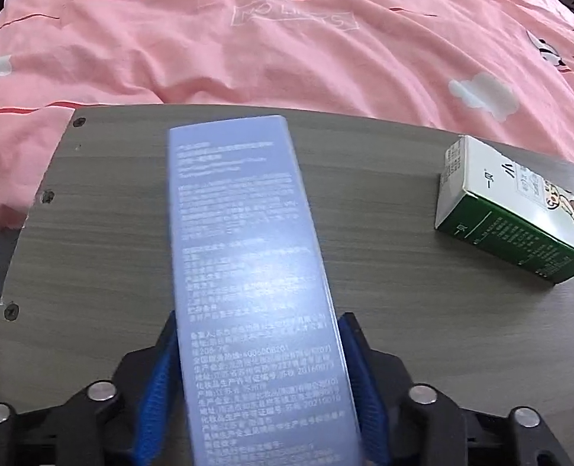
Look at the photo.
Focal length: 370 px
Tell me how far into the scene the point at [466, 24] sits, measured from the camera. Report lengths in mm. Number only. -> 384
Camera-to-point at [1, 213] range (mm)? Number only. -> 253
In terms of depth, which comes first from the camera: the point at [496, 51] or the point at [90, 194]? -> point at [90, 194]
